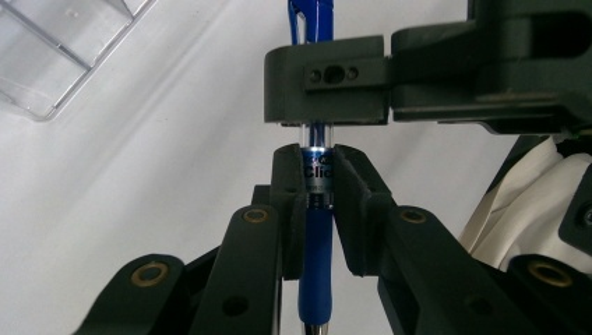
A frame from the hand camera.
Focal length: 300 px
<question>Find the depth of the box at (x=48, y=49). [centimeters] Answer in a sentence.</question>
<answer>The camera is separated from the box at (x=48, y=49) by 17.9 centimeters.</answer>
<question>Find which of the pen at (x=317, y=210) and the surface at (x=182, y=179) lies farther from the camera. Answer in a sentence.</question>
<answer>In terms of distance to the camera, between the pen at (x=317, y=210) and the surface at (x=182, y=179) the larger belongs to the surface at (x=182, y=179).</answer>
<question>Could you estimate how far the surface at (x=232, y=45) is from the camera? [centimeters] Answer in a sentence.</question>
<answer>The distance between the lens and the surface at (x=232, y=45) is 20.1 centimeters.</answer>
<question>Depth of the surface at (x=84, y=164) minus depth of the surface at (x=320, y=221)? [centimeters] Answer in a sentence.</question>
<answer>Taking the surface at (x=320, y=221) as the reference, the surface at (x=84, y=164) is farther away by 8.0 centimeters.</answer>
<question>From where this photo was taken, how far away is the surface at (x=203, y=278)? [centimeters] Answer in a sentence.</question>
<answer>From where the picture was taken, the surface at (x=203, y=278) is about 7.0 centimeters away.</answer>
<question>How far off is the surface at (x=124, y=55) from whoever took this picture? [centimeters] Answer in a sentence.</question>
<answer>The z-distance from the camera to the surface at (x=124, y=55) is 18.7 centimeters.</answer>
